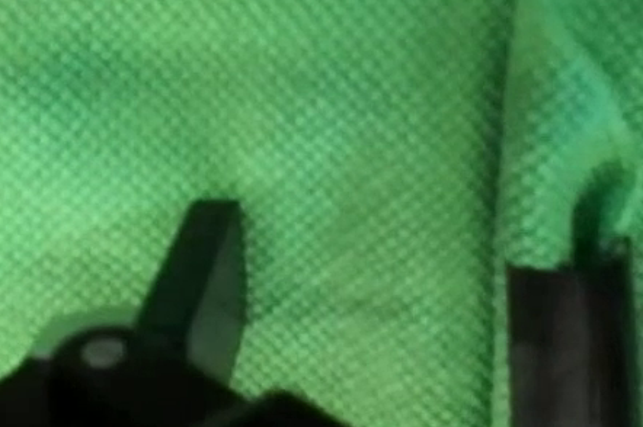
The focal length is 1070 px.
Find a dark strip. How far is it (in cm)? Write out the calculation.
Pixel: (572, 358)
Opposite edges: (507, 361), (632, 354)
Span in the image = sqrt((632 - 507)**2 + (361 - 354)**2) = 125 px
Actual span ~ 1.7 cm
Depth = focal length * actual span / span in the image = 1070 * 1.7 / 125 = 14.6 cm
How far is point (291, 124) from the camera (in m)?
0.151
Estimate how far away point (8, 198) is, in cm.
15.3
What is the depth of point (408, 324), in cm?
15.5
